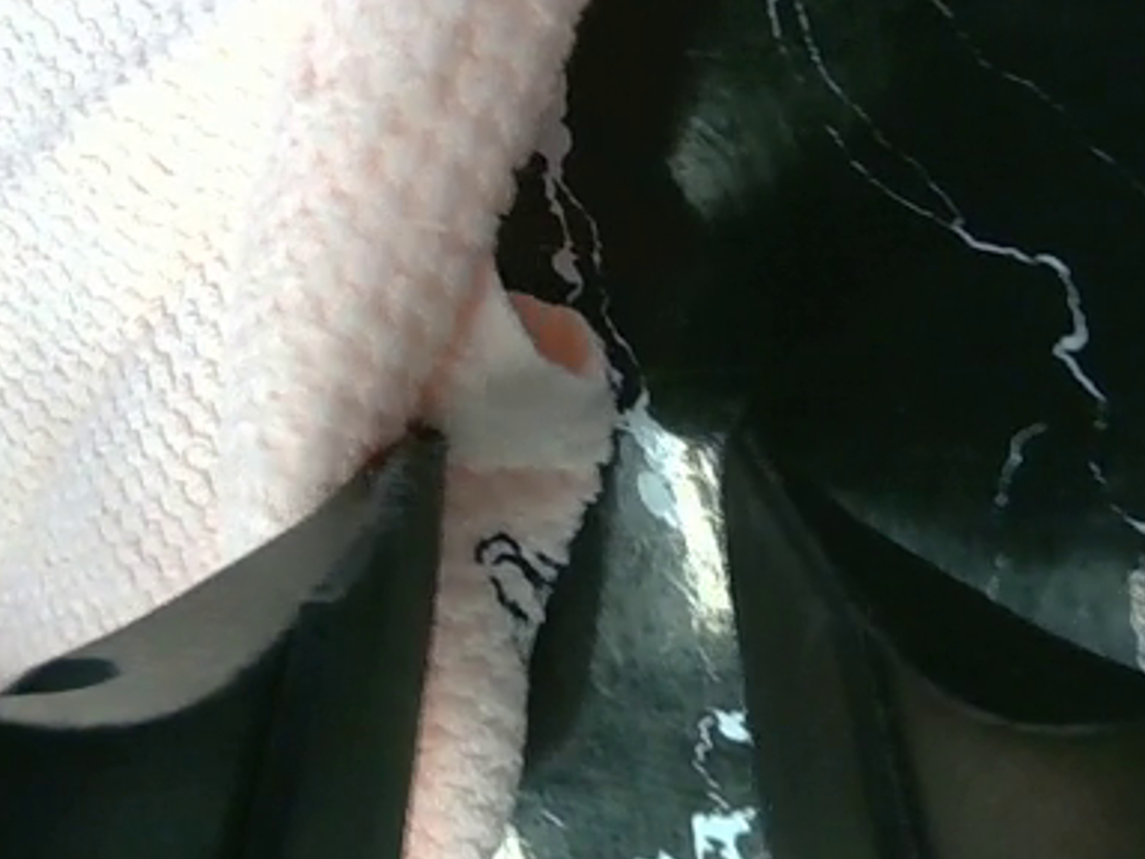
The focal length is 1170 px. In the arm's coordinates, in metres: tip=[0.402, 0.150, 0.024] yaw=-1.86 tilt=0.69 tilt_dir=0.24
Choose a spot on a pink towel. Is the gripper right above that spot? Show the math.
Pink towel: at (76, 28)
Going straight down, the gripper lands at: (596, 443)
Offset right in the image ~ -0.074 m
Offset up in the image ~ 0.053 m
Image right, in the arm's axes = (cos(yaw), sin(yaw)) = (cos(-1.86), sin(-1.86)) = (-0.285, -0.958)
Image up, in the arm's axes = (-sin(yaw), cos(yaw)) = (0.958, -0.285)
Move = offset right * image right + offset up * image up = -0.074 * (-0.285, -0.958) + 0.053 * (0.958, -0.285) = (0.072, 0.056) m
New position = tip + move = (0.402, 0.150) + (0.072, 0.056) = (0.474, 0.206) m
Length of the move = sqrt(0.072**2 + 0.056**2) = 0.091 m
Lined up (within 0.02 m)? 0.091 >= 0.02, so no
